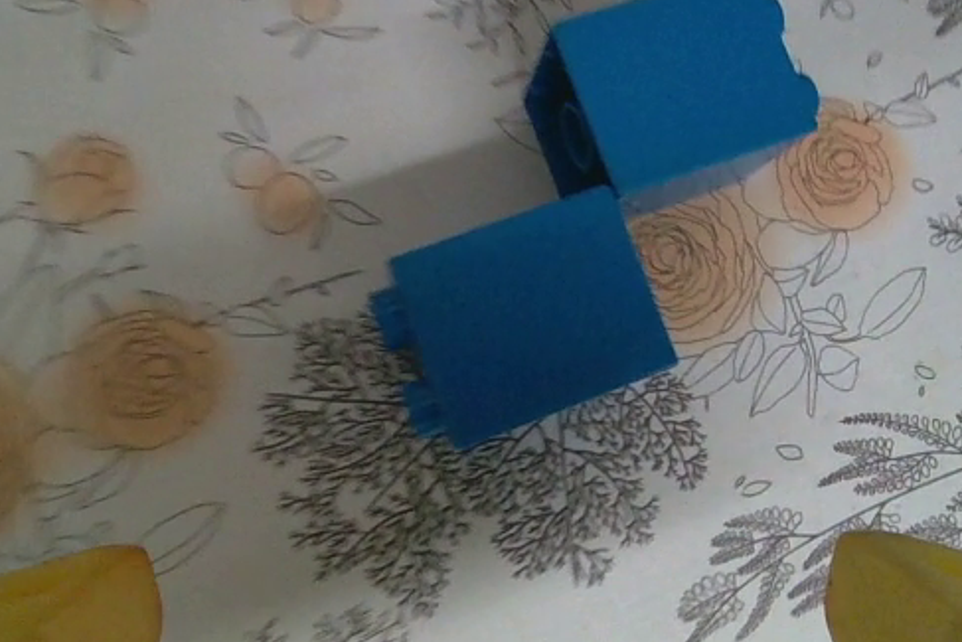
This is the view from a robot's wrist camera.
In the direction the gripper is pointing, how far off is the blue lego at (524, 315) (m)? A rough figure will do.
About 0.04 metres along the axis.
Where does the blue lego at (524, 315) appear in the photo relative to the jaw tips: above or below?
In the photo, the blue lego at (524, 315) is above the jaw tips.
